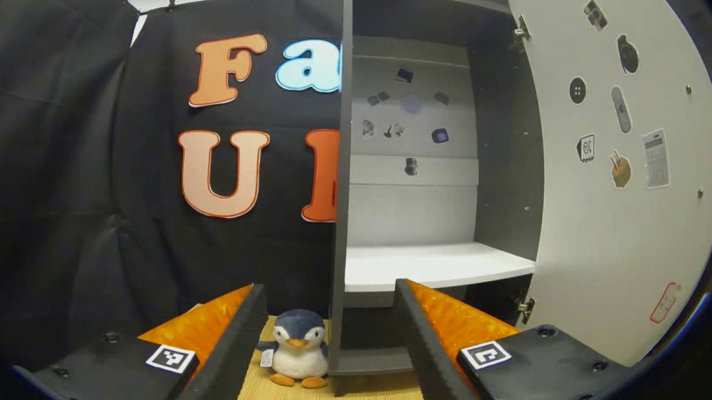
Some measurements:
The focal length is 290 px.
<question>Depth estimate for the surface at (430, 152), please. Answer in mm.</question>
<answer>The depth is 677 mm.</answer>
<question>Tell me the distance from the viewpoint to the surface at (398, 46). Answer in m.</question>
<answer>It's 0.651 m away.</answer>
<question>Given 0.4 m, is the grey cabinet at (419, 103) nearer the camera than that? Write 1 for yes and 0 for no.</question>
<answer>0</answer>
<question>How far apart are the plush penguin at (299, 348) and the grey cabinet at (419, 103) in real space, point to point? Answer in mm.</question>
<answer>approx 691 mm</answer>
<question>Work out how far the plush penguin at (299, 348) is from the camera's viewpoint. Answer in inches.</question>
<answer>It's about 18.3 in away.</answer>
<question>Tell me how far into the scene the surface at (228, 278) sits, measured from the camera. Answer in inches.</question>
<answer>Close to 32.7 in.</answer>
